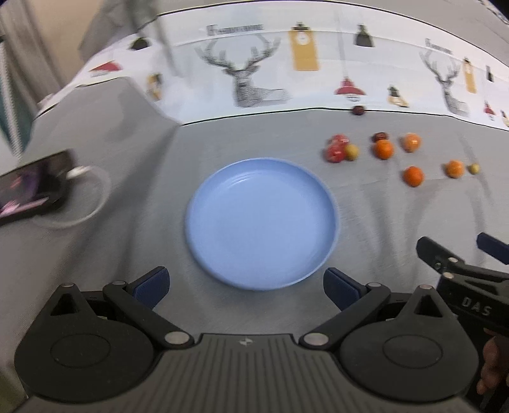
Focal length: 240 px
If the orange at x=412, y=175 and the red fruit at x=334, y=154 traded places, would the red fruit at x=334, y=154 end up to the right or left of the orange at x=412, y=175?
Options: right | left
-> right
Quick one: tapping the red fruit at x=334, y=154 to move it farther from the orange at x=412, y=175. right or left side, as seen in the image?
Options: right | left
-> right
